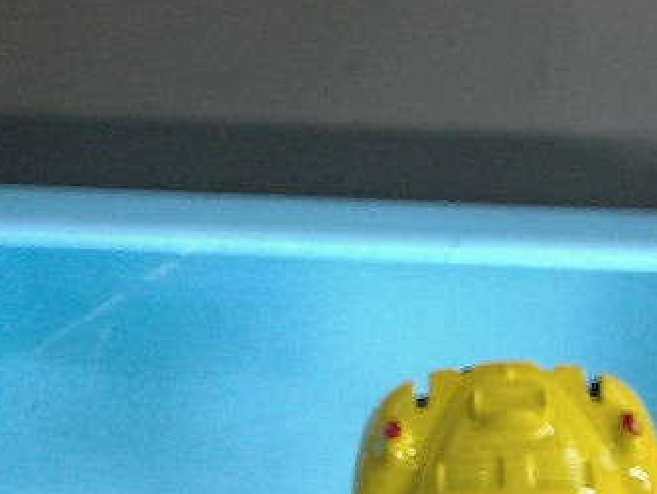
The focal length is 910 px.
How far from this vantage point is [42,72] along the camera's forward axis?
11.04 inches

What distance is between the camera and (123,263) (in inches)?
11.33

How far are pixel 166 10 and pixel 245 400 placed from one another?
12.1cm

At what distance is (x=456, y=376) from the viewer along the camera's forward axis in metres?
0.136

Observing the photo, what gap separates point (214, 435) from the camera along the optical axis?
11.61 inches

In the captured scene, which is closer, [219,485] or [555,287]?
[555,287]

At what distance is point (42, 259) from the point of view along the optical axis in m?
0.289

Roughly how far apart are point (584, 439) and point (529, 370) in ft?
0.045

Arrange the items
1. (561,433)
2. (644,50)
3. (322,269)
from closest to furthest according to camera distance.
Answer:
(561,433) → (644,50) → (322,269)

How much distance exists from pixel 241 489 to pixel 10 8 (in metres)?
0.162

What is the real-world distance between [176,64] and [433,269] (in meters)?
0.098

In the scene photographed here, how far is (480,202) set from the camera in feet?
0.892

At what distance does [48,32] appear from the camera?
0.911 ft

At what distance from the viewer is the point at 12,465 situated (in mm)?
304

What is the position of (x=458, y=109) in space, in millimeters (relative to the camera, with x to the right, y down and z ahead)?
(39, -41, 268)

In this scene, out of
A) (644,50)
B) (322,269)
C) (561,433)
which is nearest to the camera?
(561,433)

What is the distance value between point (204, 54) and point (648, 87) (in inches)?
5.20

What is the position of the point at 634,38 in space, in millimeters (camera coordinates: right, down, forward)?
(89, -61, 257)

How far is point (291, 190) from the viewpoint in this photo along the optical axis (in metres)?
0.278

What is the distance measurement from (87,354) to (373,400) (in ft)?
0.294

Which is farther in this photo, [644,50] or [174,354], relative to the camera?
[174,354]

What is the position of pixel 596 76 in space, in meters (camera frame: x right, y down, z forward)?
(0.079, -0.050, 0.261)
